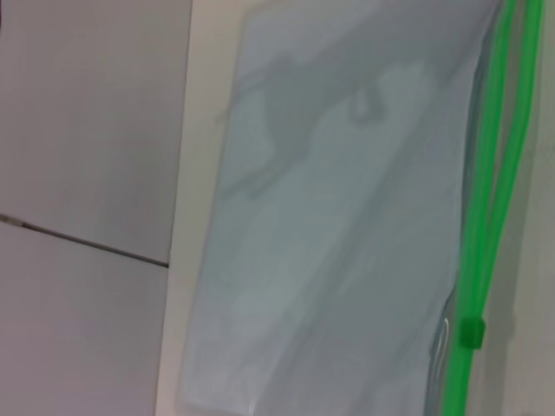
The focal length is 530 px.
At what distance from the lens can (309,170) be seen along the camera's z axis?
0.365 m

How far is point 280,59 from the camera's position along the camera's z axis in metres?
0.425

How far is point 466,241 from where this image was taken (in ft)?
0.891

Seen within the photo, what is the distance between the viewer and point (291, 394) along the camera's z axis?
31.9cm

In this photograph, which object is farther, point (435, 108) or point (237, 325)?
point (237, 325)

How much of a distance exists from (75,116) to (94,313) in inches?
5.87

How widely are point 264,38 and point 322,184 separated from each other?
165 mm

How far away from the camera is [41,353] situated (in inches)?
13.71

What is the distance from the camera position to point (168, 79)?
0.494 m

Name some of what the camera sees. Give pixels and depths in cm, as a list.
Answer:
- small green slider (470, 331): 25.7 cm
- zipper (486, 217): 26.8 cm
- bag (347, 217): 33.0 cm

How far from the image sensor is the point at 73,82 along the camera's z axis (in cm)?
41.0

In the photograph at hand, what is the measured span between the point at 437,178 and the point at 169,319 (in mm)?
242

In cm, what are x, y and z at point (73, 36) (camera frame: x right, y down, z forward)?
(-15.6, -13.7, 41.9)

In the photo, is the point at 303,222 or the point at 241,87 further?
the point at 241,87

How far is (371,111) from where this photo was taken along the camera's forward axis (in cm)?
34.2

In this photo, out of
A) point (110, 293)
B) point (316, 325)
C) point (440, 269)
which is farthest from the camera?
point (110, 293)

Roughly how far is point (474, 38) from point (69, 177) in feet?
0.943

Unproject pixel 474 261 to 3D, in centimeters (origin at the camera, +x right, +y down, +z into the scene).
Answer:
(10.1, 2.5, 26.5)
